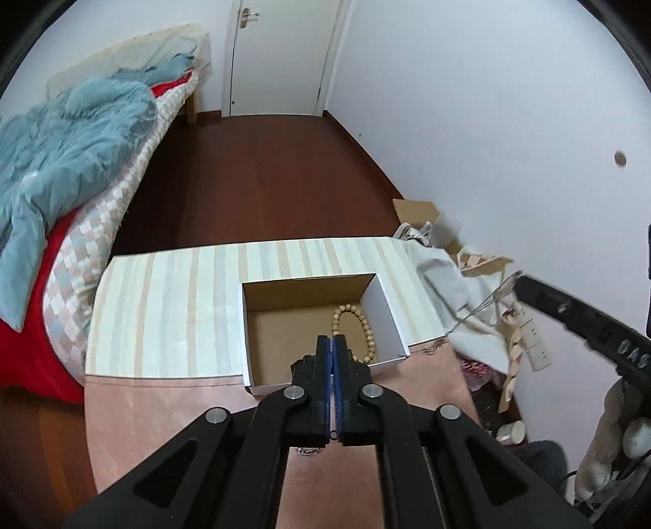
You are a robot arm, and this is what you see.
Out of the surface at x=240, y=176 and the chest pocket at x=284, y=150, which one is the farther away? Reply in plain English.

I can't see the chest pocket here.

What is the true 3D distance from the surface at x=302, y=200 to the surface at x=138, y=217? Reply in plain English.

Roughly 83.4 cm in a straight line.

Where in the image can you see the table?

x=163, y=309

What's the distance from my viewpoint to the surface at x=396, y=220? Reply in plain English.

Roughly 128.5 cm.

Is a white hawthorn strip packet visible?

no

